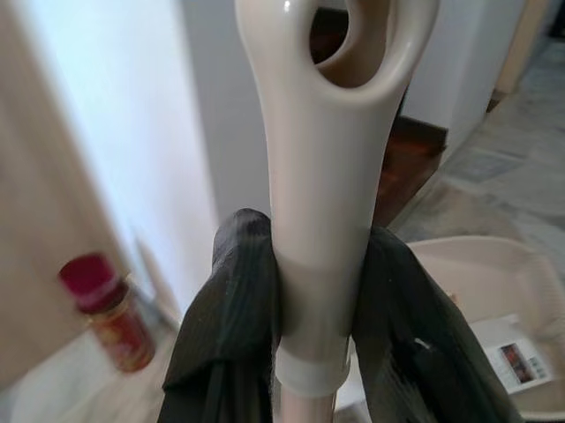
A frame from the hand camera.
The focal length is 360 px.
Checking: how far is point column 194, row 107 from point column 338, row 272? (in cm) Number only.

36.5

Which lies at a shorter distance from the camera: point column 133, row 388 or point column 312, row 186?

point column 312, row 186

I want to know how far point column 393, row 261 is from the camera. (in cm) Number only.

7.2

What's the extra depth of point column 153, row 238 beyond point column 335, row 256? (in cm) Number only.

65.3

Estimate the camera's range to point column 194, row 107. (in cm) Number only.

39.7

